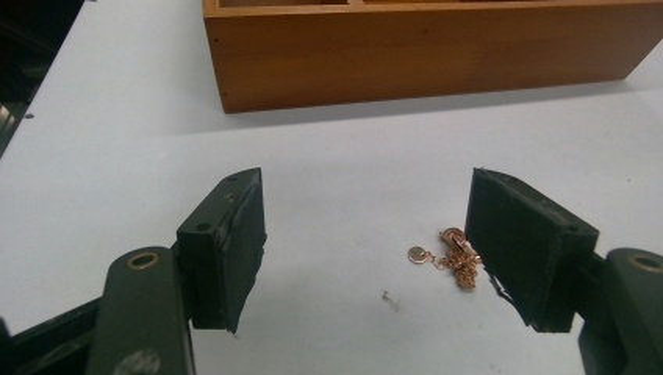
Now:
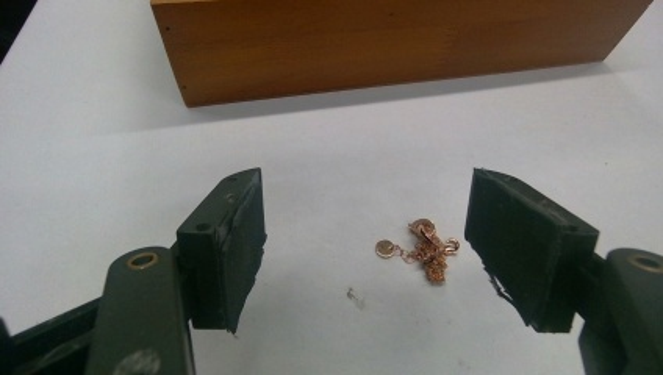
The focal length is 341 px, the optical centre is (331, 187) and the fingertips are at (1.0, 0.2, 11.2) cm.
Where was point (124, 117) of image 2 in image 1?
[166, 121]
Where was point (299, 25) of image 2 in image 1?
[338, 40]
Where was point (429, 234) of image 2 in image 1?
[460, 242]
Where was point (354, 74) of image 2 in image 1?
[385, 86]
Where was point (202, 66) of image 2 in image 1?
[244, 75]
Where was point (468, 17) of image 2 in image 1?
[497, 36]
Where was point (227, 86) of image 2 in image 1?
[265, 95]
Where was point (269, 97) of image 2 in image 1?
[303, 106]
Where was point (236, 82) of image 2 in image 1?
[274, 90]
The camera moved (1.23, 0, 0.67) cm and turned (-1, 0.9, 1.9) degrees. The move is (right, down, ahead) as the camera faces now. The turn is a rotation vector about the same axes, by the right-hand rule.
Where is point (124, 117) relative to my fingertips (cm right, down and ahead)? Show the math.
In image 1: (166, 121)
Lens distortion: small
Corrected for the turn = (166, 121) rotated by (1, -0.9, -1.9) degrees = (157, 120)
Disparity in x = 157 − 124 = 33 px
Pixels from centre = 157 − 331 = -174 px
Depth = (focal length × move right − pixels from centre × move ahead) / disparity = (341 × 1.23 − (-174) × 0.67) / 33 = (419.43 − (-116.58)) / 33 = 536.01 / 33 = 16.2 cm
Right of the camera ≈ -10.0 cm
Down from the camera ≈ -3.4 cm
Offset = (right, down, depth) − fingertips = (-10.0, -3.4, 16.2) − (1.0, 0.2, 11.2) = (-11.0, -3.6, 5.0) cm
Is that point where the fingertips would close? no
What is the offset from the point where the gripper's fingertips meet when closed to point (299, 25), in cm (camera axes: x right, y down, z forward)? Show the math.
In image 1: (338, 40)
Lens distortion: small
Corrected for the turn = (338, 40) rotated by (1, -0.9, -1.9) degrees = (328, 33)
Disparity in x = 328 − 299 = 29 px
Pixels from centre = 328 − 331 = -3 px
Depth = (focal length × move right − pixels from centre × move ahead) / disparity = (341 × 1.23 − (-3) × 0.67) / 29 = (419.43 − (-2.01)) / 29 = 421.44 / 29 = 14.5 cm
Right of the camera = (x − centre x) × depth / focal length = (299 − 331) × 14.5 / 341 = -1.4 cm
Down from the camera = (y − centre y) × depth / focal length = (25 − 187) × 14.5 / 341 = -6.9 cm
Offset = (right, down, depth) − fingertips = (-1.4, -6.9, 14.5) − (1.0, 0.2, 11.2) = (-2.4, -7.1, 3.3) cm
Is that point where the fingertips would close? no
